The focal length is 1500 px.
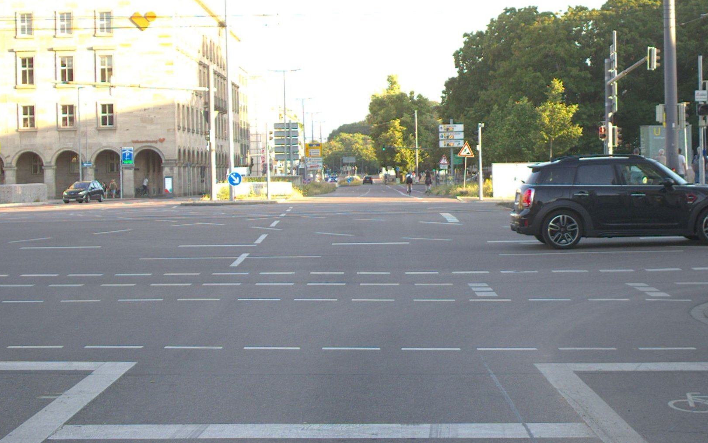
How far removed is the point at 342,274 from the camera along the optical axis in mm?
21611

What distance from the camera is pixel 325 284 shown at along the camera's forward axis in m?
20.1

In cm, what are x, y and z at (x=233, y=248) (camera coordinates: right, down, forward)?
(-221, 49, 2772)

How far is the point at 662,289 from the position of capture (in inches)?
752

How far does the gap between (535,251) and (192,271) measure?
6.31 metres

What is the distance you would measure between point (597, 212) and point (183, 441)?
58.4ft

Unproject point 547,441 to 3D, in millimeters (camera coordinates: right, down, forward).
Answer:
(1141, 1284, 8830)

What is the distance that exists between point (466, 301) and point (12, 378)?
7318mm

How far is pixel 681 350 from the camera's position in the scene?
1339 cm

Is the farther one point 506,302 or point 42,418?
point 506,302

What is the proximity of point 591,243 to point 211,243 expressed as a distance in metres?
7.26

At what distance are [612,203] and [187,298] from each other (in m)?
10.3

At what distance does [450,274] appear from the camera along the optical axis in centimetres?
2147

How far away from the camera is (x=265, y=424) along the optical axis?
9.43 m

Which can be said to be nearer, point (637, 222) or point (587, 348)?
point (587, 348)

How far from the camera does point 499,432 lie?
29.8 feet

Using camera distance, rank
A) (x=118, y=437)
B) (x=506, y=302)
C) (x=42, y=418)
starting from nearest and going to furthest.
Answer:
1. (x=118, y=437)
2. (x=42, y=418)
3. (x=506, y=302)

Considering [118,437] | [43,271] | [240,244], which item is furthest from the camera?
[240,244]

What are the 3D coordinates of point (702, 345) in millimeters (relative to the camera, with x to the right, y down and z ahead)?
(3195, 1129, 13696)

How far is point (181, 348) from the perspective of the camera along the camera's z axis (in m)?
13.4

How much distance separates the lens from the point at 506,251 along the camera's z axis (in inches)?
1010

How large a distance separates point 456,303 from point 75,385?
23.7 feet
